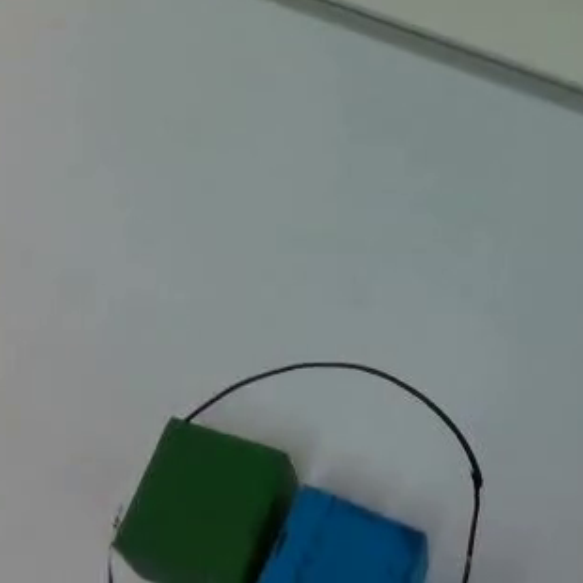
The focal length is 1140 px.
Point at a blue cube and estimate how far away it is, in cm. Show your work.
Pixel: (335, 542)
Endpoints: (279, 535), (425, 535)
Apparent span = 425 - 279 = 146 px
True span ≈ 5.2 cm
Depth = focal length * true span / apparent span = 1140 * 5.2 / 146 = 40.6 cm
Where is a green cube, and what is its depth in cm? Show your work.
Pixel: (215, 491)
Endpoints: (140, 481), (271, 542)
Apparent span = sqrt((271 - 140)^2 + (542 - 481)^2) = 145 px
True span ≈ 5.3 cm
Depth = focal length * true span / apparent span = 1140 * 5.3 / 145 = 41.7 cm
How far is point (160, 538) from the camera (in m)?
0.41
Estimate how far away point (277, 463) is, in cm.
42.0
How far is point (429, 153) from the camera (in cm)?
55.5
